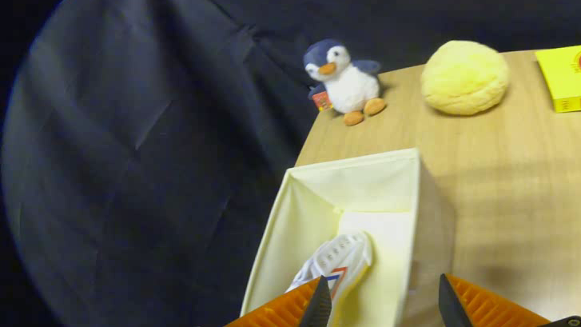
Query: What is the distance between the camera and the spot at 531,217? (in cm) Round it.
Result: 22
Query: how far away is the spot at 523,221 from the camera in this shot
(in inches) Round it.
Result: 9
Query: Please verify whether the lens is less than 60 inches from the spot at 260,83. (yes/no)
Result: yes
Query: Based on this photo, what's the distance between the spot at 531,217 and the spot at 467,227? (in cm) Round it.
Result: 9
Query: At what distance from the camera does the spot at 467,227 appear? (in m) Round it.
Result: 0.28
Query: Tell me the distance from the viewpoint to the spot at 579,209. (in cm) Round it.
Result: 17
